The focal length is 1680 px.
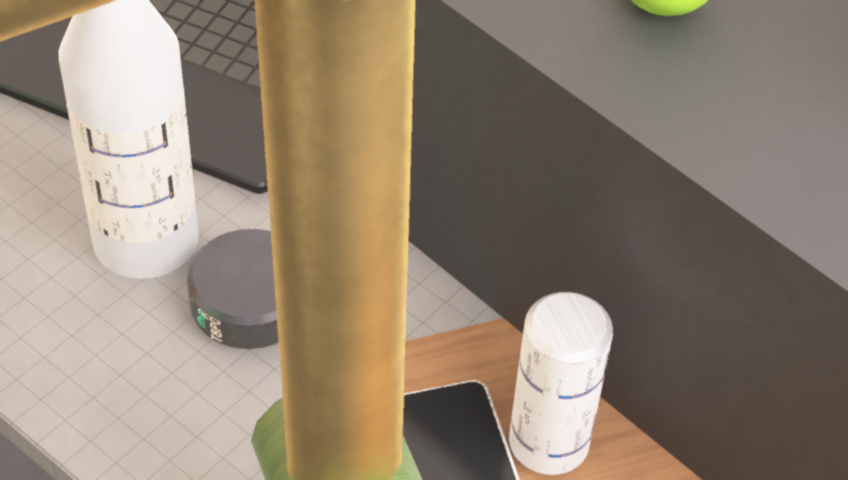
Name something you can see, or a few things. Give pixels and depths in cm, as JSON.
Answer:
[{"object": "can", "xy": [559, 382], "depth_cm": 101.1}]

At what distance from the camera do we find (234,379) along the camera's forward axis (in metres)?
1.137

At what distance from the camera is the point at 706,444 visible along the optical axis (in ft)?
3.515

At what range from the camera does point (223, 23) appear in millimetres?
1340

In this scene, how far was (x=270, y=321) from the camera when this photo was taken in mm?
1131

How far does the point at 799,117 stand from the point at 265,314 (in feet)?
1.251

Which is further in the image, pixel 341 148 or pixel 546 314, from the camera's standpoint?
pixel 546 314

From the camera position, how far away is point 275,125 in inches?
26.81

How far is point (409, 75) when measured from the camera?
2.213ft

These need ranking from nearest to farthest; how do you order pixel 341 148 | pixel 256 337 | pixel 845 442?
pixel 341 148
pixel 845 442
pixel 256 337

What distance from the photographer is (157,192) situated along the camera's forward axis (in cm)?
112.6

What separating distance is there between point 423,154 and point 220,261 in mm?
159

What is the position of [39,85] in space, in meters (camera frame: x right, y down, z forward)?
(-0.296, -0.119, 1.290)

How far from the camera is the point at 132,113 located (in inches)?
41.82

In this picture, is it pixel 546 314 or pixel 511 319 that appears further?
pixel 511 319

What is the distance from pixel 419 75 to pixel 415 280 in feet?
0.576

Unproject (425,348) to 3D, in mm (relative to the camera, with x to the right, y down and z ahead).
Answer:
(1, 75, 1158)

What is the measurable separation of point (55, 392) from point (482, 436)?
11.34 inches
